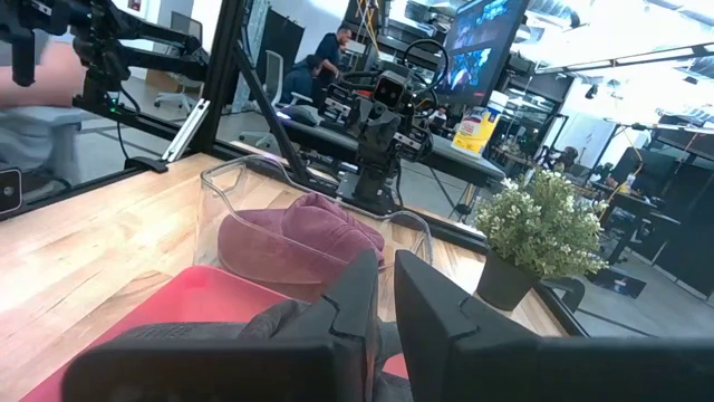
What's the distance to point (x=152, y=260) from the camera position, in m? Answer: 0.392 meters
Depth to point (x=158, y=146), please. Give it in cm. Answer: 76.1 centimeters
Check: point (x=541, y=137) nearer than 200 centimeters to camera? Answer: no
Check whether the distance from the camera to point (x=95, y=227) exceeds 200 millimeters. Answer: yes
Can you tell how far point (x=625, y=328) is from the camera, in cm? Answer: 289.4 centimeters
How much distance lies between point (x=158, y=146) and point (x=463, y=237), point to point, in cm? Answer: 69.0 centimeters
